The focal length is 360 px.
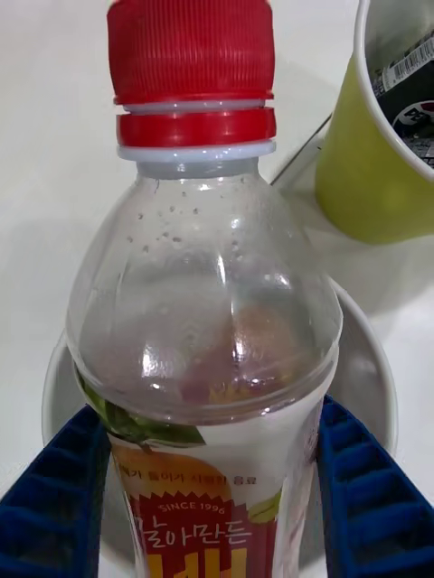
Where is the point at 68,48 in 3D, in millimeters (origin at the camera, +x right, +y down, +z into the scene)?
(-196, -324, 469)

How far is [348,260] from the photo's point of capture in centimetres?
42.9

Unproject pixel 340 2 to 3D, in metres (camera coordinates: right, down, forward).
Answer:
(0.164, -0.379, 0.462)

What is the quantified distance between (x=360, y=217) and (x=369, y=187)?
2.69 inches

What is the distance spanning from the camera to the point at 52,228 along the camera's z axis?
1.465ft

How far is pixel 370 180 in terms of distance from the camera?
0.933 feet

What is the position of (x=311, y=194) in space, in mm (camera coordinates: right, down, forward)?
(118, -118, 436)

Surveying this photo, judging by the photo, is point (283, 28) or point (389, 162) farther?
point (283, 28)

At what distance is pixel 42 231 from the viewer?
0.447m

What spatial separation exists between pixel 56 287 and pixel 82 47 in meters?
0.322

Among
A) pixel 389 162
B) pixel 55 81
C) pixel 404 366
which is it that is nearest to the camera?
pixel 389 162

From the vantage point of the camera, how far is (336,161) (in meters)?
0.329

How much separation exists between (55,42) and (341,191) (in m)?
0.429

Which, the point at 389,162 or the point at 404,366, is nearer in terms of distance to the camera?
the point at 389,162

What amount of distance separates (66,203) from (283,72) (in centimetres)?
32.3

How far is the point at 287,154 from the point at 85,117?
26.5cm

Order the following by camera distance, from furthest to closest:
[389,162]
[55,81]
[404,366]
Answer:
[55,81], [404,366], [389,162]

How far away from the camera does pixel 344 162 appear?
0.312 m

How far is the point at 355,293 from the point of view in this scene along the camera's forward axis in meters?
0.426

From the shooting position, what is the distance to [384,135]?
8.76 inches

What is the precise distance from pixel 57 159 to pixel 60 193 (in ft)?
0.152

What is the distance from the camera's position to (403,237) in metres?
0.368

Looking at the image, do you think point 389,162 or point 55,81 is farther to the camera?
point 55,81
